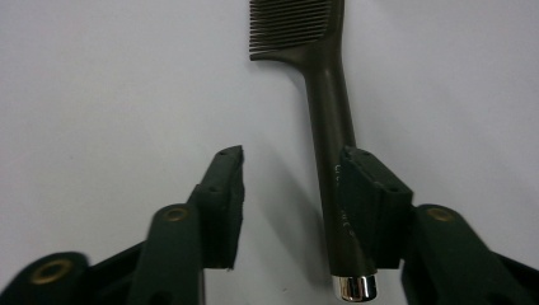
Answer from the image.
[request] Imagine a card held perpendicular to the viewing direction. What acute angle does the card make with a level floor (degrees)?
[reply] 11
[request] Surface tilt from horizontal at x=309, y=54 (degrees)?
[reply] 14
